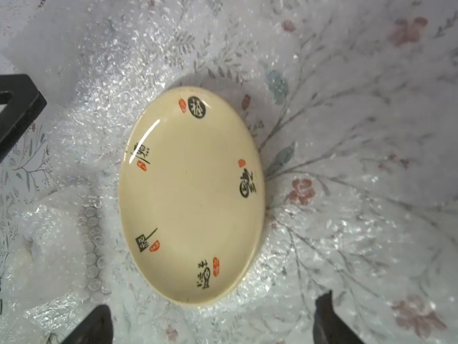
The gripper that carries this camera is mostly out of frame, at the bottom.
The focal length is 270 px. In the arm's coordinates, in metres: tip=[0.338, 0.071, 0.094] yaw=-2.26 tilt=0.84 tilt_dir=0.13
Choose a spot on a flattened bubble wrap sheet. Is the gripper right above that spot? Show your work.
Flattened bubble wrap sheet: at (350, 243)
Where the gripper would land: (302, 270)
Error right in the picture ≈ 0.027 m
Error up in the picture ≈ 0.019 m
Picture right, in the arm's axes = (cos(yaw), sin(yaw)) = (cos(-2.26), sin(-2.26)) = (-0.636, -0.772)
Picture up, in the arm's axes = (-sin(yaw), cos(yaw)) = (0.772, -0.636)
Move = error right × picture right + error up × picture up = 0.027 × (-0.636, -0.772) + 0.019 × (0.772, -0.636) = (-0.003, -0.033) m
Goal = tip + move = (0.338, 0.071) + (-0.003, -0.033) = (0.335, 0.038) m
Distance to move = √((-0.003)² + (-0.033)²) = 0.033 m
Lined up (within 0.02 m)? 0.033 ≥ 0.02, so no
